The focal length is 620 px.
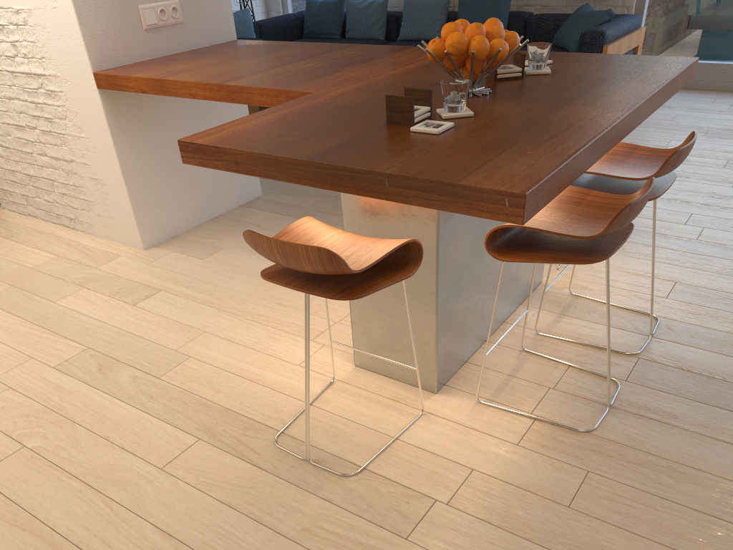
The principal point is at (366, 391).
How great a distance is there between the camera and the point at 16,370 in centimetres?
262

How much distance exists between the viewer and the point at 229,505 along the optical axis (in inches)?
75.8

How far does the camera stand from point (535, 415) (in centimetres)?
219

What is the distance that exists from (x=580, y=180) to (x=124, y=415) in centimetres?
192

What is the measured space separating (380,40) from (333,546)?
21.0 ft

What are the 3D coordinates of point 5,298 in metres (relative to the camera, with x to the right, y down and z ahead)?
(-1.83, -0.47, 3.16)

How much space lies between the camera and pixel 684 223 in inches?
135

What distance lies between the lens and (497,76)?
229 cm

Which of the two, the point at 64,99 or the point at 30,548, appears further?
the point at 64,99

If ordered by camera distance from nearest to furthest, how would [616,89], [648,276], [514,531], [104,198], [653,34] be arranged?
[514,531], [616,89], [648,276], [104,198], [653,34]

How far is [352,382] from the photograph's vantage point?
2405 mm

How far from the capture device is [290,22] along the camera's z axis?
22.9 ft

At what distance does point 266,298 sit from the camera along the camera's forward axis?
3.00 m

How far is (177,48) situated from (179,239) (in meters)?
1.00

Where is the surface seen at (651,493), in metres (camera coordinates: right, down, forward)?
(0.85, 0.30, 1.86)

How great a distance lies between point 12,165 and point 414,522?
3601 millimetres

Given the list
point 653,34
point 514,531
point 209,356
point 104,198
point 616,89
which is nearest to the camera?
point 514,531

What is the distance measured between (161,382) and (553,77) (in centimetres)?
188

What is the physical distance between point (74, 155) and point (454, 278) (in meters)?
2.50

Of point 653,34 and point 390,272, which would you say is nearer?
point 390,272

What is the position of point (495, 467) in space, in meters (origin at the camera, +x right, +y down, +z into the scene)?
(0.41, 0.24, 1.99)

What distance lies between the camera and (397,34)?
6.69 meters

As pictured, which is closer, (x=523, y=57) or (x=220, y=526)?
(x=220, y=526)
